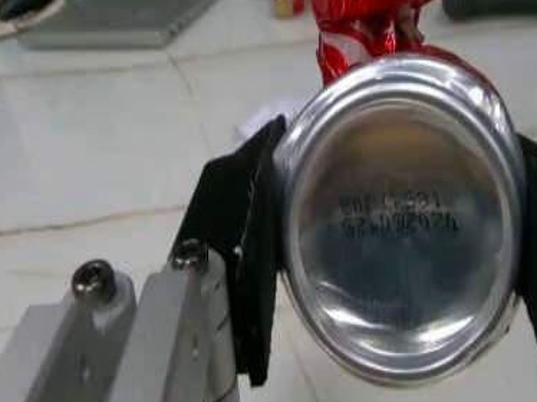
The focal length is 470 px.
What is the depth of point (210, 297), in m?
0.083
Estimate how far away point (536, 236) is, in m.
0.106
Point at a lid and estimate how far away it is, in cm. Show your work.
Position in the image: (401, 164)
Endpoints: (284, 228), (522, 209)
Size in the image = √((522 - 284)² + (228 - 209)²) = 239 px
True size ≈ 5.6 cm
Distance from the camera = focal length · true size / size in the image = 470 · 5.6 / 239 = 11.0 cm
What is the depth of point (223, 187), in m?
0.106
